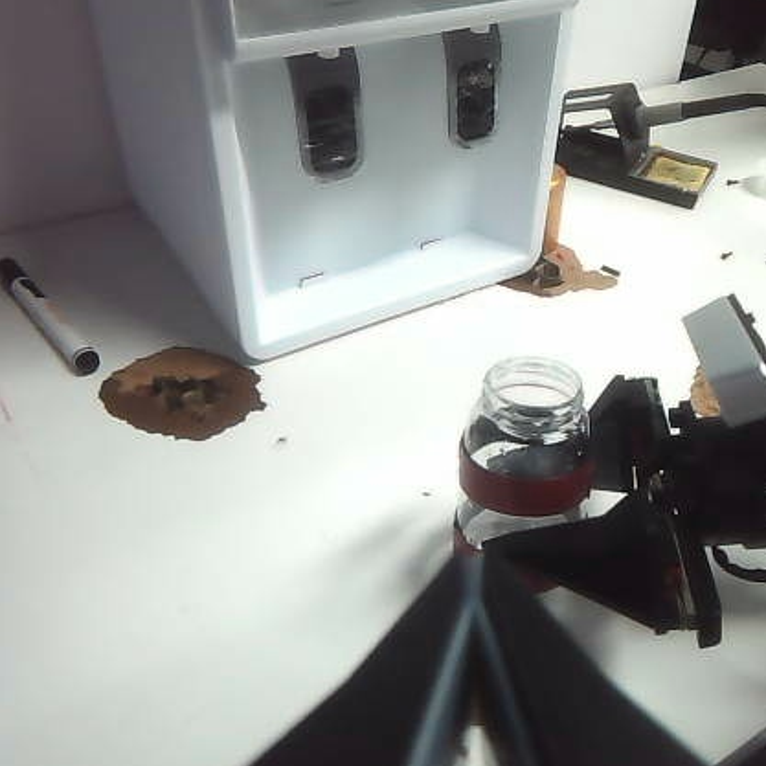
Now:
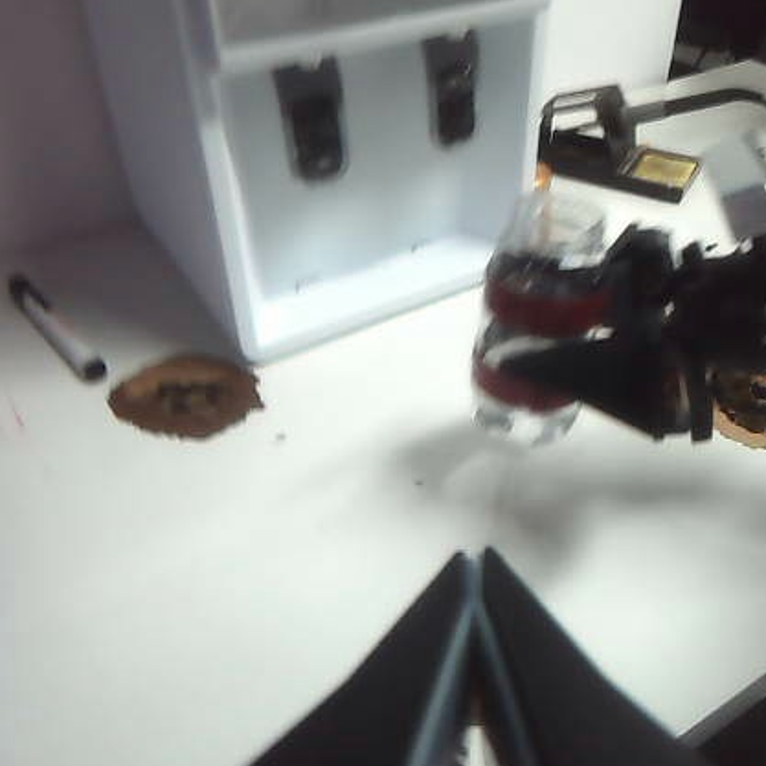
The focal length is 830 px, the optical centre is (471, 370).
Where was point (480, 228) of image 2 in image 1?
[493, 230]
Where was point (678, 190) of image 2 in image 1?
[692, 194]
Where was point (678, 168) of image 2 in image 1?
[693, 171]
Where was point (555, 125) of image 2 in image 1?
[568, 122]
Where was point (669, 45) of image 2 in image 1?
[682, 44]
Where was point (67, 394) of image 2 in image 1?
[56, 384]
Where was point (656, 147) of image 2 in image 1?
[670, 150]
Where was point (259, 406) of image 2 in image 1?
[260, 406]
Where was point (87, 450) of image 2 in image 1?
[76, 447]
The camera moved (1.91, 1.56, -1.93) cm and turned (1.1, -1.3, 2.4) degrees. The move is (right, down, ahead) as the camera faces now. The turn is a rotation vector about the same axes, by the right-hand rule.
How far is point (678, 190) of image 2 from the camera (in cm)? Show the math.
Same point in image 1: (692, 194)
Lens distortion: small
Without the rotation = (692, 194) rotated by (-1.1, 1.3, -2.4) degrees = (704, 200)
Disparity in x = 704 - 678 = 26 px
Pixels from centre = 704 - 471 = 233 px
Depth = (focal length * move right - pixels from centre * move ahead) / disparity = (830 * 1.91 - 233 * (-1.93)) / 26 = (1585.3 - (-449.69)) / 26 = 2034.99 / 26 = 78.3 cm
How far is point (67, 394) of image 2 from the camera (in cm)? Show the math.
Same point in image 1: (56, 384)
Lens distortion: small
Without the rotation = (56, 384) rotated by (-1.1, 1.3, -2.4) degrees = (80, 417)
Disparity in y = 417 - 394 = 23 px
Pixels from centre = 417 - 370 = 47 px
Depth = (focal length * move down - pixels from centre * move ahead) / disparity = (830 * 1.56 - 47 * (-1.93)) / 23 = (1294.8 - (-90.71)) / 23 = 1385.51 / 23 = 60.2 cm
